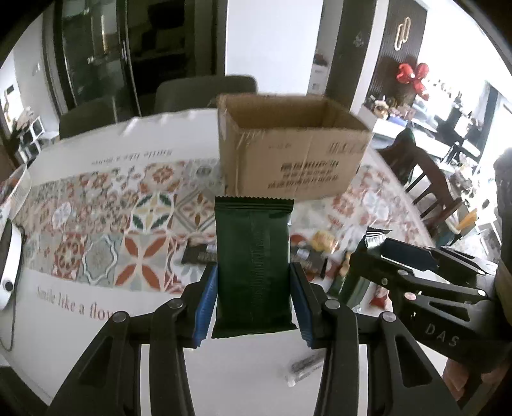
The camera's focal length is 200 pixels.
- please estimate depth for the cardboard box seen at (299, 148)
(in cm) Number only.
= 24.7
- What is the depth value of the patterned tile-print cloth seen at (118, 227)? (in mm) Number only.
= 297
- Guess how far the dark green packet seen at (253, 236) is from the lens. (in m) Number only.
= 0.112
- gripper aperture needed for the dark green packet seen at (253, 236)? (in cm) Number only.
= 4.0
